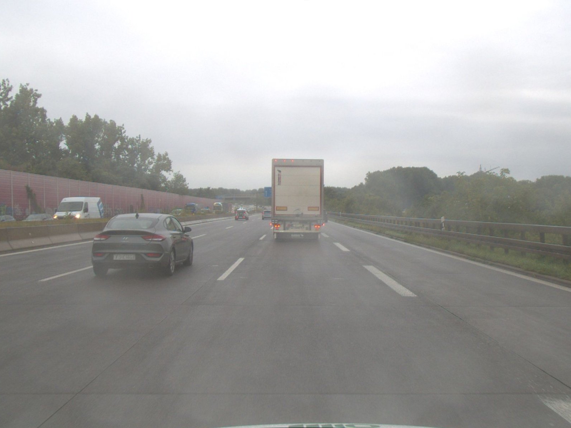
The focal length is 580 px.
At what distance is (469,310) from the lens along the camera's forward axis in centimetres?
886

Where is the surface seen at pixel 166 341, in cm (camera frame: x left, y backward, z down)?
(140, -683, 143)

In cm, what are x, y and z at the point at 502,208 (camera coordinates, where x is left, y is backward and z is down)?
(-1288, -3383, -32)

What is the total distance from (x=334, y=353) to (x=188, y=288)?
574cm

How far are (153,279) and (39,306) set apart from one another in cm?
279

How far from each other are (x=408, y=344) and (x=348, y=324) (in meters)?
1.28

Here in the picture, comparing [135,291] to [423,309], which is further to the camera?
[135,291]

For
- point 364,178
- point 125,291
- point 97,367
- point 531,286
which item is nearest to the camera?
point 97,367

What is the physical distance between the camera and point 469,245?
2129 cm

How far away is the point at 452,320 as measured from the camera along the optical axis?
8.24m

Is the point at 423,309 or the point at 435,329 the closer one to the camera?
the point at 435,329

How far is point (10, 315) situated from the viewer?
28.3ft

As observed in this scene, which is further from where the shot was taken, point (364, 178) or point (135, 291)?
point (364, 178)

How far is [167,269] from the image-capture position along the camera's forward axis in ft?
40.8

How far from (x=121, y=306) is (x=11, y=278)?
515cm

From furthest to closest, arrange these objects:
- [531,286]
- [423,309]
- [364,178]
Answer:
1. [364,178]
2. [531,286]
3. [423,309]

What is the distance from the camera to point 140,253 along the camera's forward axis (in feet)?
37.6

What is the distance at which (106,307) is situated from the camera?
933cm

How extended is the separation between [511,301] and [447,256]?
9.65 meters

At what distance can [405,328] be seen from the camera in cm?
755

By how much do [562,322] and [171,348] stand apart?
5.36 m

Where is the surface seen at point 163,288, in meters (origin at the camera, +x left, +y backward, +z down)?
(2.42, -11.52, 1.41)

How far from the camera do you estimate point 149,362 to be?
5891mm
